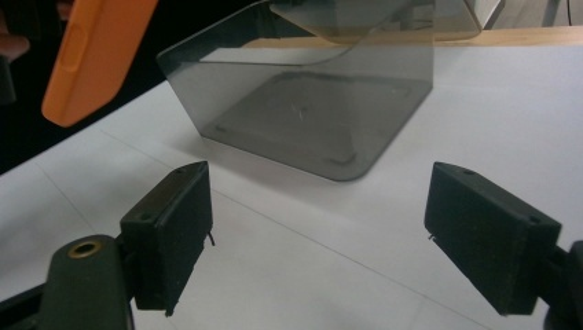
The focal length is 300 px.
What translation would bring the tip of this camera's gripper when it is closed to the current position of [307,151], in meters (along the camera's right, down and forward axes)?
(0.004, -0.016, 0.126)

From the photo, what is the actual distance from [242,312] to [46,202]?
0.306m

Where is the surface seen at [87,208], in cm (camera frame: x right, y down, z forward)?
(-21.3, 4.6, 31.1)

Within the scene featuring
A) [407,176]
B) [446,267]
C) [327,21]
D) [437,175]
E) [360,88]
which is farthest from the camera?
[327,21]

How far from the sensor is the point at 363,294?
0.164 metres

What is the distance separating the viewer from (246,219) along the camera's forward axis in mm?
233

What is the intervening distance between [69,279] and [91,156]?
16.75 inches

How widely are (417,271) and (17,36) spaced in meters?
0.300

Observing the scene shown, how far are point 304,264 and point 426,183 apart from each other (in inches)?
4.03

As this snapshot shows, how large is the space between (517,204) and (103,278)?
8.8 cm

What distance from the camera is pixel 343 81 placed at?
178mm

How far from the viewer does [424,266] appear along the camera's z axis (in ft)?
0.548

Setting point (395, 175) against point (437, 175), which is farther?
point (395, 175)

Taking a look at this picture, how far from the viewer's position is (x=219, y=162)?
0.306 metres

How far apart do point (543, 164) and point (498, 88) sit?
0.102 metres

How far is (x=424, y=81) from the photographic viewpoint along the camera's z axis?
274mm

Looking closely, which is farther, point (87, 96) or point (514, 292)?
point (87, 96)

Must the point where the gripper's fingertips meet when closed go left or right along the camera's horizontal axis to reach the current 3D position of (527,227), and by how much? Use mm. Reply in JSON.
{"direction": "right", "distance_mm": 41}

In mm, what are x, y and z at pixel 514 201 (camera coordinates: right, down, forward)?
(53, 9, 70)

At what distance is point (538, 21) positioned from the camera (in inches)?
63.72

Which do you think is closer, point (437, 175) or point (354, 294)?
point (437, 175)

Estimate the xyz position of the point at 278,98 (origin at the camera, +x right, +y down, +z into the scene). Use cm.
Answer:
(-0.9, -4.7, 21.3)

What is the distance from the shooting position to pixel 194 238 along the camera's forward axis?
8.2 centimetres

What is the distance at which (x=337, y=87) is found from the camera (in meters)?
0.180

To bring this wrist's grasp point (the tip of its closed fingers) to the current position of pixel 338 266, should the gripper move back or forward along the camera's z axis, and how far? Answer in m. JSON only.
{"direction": "forward", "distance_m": 0.069}

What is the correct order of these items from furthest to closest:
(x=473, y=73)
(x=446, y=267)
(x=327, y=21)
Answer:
(x=327, y=21), (x=473, y=73), (x=446, y=267)

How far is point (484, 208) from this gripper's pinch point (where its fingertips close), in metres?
0.055
